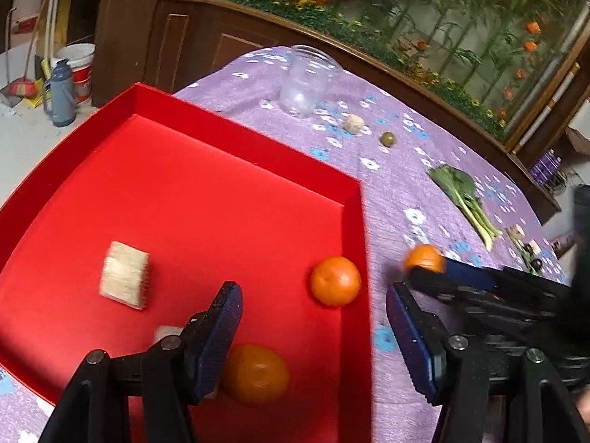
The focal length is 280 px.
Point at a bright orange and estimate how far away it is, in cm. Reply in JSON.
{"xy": [425, 256], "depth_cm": 20.0}
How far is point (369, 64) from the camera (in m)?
1.139
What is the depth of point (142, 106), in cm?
20.8
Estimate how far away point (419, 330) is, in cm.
7.9
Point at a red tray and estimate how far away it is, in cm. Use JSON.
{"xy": [160, 176], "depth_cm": 18.9}
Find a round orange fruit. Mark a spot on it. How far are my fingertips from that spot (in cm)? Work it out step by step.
Where the fingertips would meet: pixel (314, 285), depth ≈ 13.1 cm
Round orange fruit: pixel (334, 279), depth ≈ 17.6 cm
Ahead = object depth - fingertip depth = 17.6 - 13.1 = 4.5 cm
Right of the fingertips ≈ 1.3 cm
Down from the fingertips ≈ 0.8 cm
Total distance = sqrt(ahead^2 + right^2 + down^2) = sqrt(4.5^2 + 1.3^2 + 0.8^2) = 4.8 cm
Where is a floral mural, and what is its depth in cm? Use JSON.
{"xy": [473, 6], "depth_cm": 91.8}
